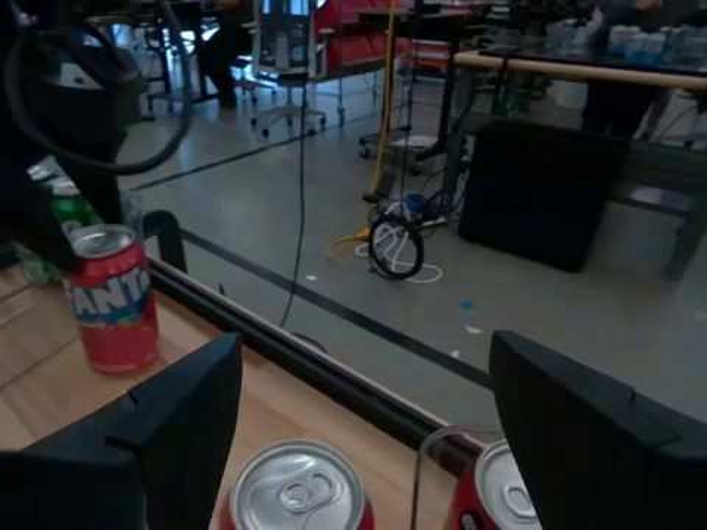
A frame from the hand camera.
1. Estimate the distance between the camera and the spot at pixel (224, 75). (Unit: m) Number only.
4.7
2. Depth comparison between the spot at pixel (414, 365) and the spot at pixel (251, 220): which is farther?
spot at pixel (251, 220)
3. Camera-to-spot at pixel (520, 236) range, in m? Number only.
2.4
